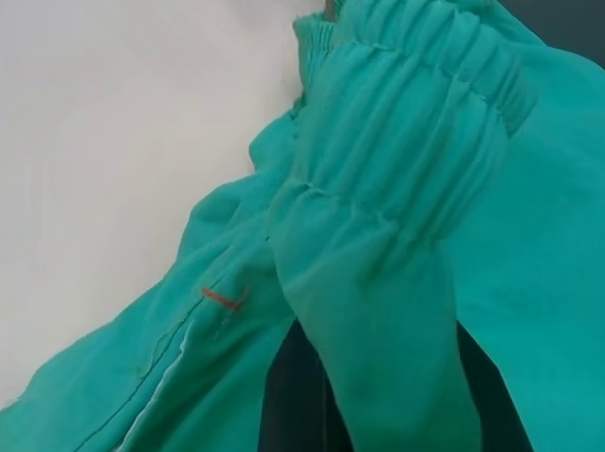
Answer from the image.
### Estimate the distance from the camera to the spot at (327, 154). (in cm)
approximately 6.1 cm

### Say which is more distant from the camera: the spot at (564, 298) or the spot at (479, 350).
the spot at (564, 298)

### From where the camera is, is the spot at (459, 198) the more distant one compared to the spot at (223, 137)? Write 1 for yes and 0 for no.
0

